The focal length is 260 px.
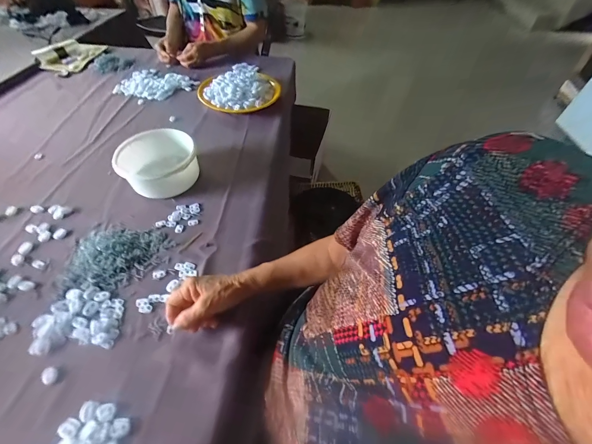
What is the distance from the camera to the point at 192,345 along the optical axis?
0.385 meters

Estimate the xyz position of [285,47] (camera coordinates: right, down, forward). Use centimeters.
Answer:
(-8.8, -145.2, 220.4)

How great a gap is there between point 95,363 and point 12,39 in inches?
51.28

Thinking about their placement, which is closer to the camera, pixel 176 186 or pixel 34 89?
pixel 176 186

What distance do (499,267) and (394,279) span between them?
73mm

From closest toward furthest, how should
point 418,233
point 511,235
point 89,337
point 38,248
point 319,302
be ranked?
point 511,235, point 418,233, point 319,302, point 89,337, point 38,248

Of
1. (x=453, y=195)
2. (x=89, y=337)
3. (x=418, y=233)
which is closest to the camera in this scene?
(x=453, y=195)

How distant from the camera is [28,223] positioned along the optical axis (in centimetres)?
51.1

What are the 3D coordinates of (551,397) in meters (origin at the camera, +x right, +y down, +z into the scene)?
(0.122, 0.084, 0.127)

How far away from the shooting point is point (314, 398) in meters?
0.276

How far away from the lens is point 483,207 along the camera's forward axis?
18.1 centimetres

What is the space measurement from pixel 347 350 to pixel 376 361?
0.106 feet

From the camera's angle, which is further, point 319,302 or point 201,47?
point 201,47

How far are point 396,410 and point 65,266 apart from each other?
545 mm

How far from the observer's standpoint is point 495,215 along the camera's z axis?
0.576 feet

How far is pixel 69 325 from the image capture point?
1.308 ft

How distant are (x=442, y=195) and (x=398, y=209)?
0.042 m

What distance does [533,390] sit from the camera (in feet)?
0.430

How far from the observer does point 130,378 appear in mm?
364

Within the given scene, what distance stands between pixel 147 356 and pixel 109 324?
8.4 centimetres

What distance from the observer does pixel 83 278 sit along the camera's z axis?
17.38 inches

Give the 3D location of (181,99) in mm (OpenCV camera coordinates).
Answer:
(-362, -386, 833)
